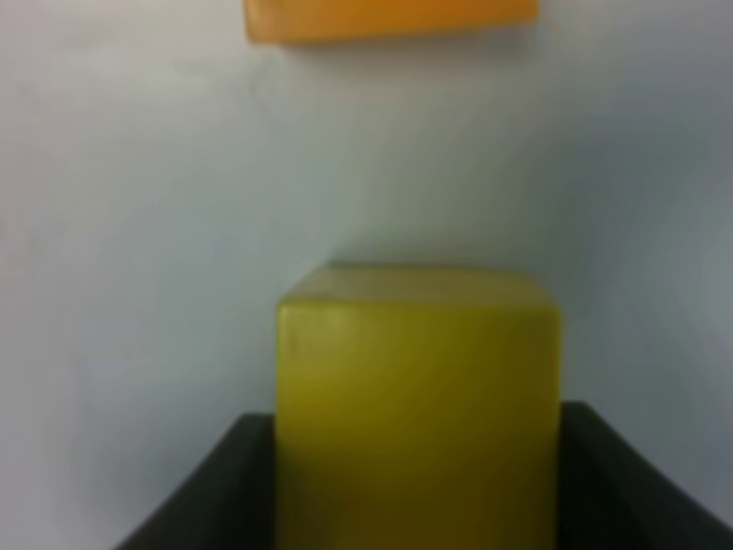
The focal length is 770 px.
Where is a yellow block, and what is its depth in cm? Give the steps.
Location: (418, 415)
Endpoints: (276, 415), (558, 415)
Span in the image = 558 - 276 = 282 px
Real span: about 4.4 cm
Distance = focal length * real span / span in the image = 770 * 4.4 / 282 = 12.0 cm
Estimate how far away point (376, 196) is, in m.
0.153
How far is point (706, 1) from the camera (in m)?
0.149
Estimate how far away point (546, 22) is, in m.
0.148
